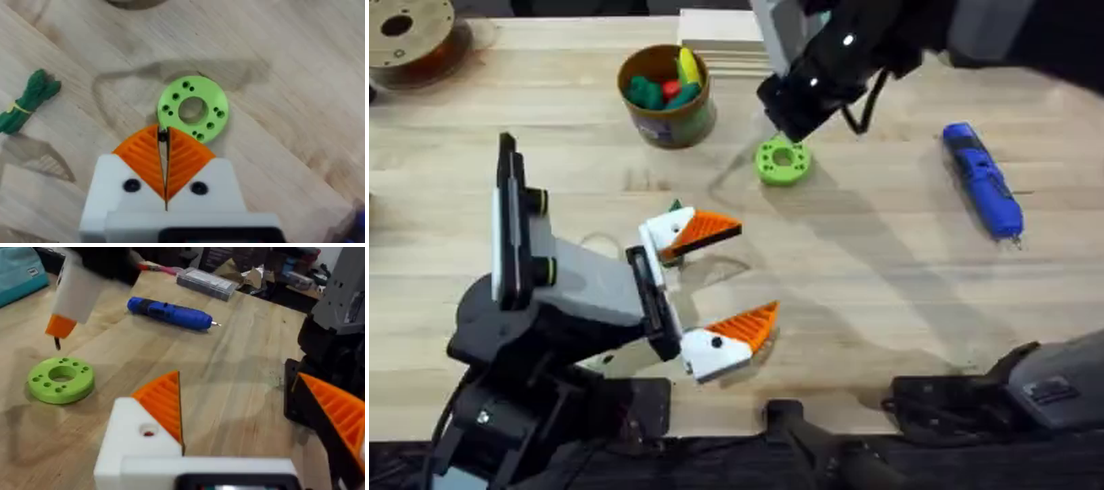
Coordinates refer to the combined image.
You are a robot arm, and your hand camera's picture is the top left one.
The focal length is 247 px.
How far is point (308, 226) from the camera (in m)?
0.36
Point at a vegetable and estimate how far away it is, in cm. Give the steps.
Position in the image: (26, 101)
Endpoints: (2, 132), (51, 75)
Span in pixels = √((51 − 2)² + (132 − 75)²) = 75 px
True span ≈ 9.4 cm
Distance = focal length × true span / span in pixels = 247 × 9.4 / 75 = 31.0 cm
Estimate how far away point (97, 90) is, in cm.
32.3
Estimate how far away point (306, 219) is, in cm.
35.8
